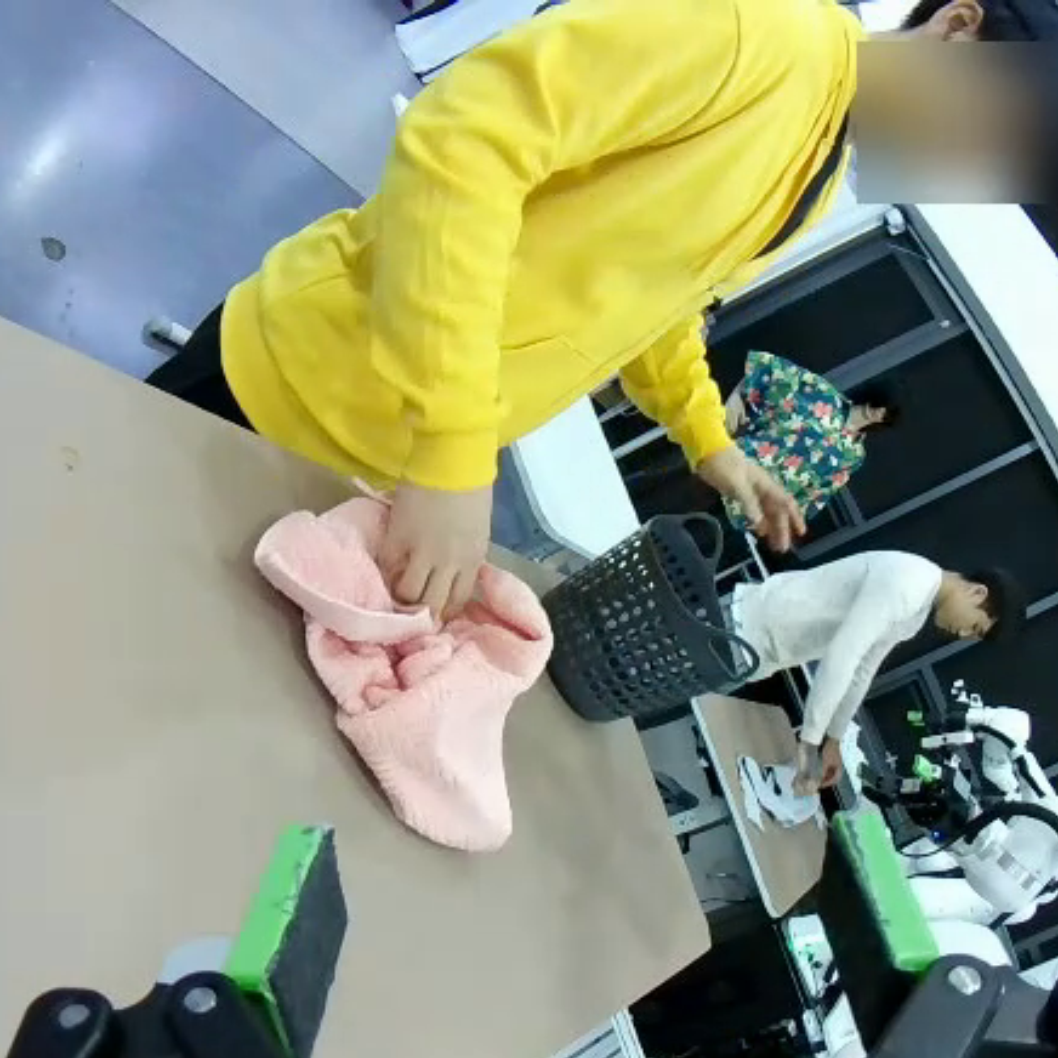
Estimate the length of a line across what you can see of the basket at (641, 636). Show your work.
True size ≈ 21.7 cm
Edges: (620, 545), (665, 709)
Apparent size = √((665 - 620)² + (709 - 545)²) = 170 px
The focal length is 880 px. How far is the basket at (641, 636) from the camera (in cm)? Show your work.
Distance = focal length × true size / apparent size = 880 × 21.7 / 170 = 112.3 cm
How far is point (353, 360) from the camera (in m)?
0.813
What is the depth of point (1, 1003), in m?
0.325
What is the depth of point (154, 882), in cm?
45.2
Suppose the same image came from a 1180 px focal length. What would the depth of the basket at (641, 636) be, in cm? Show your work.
Distance = focal length × true size / apparent size = 1180 × 21.7 / 170 = 150.6 cm
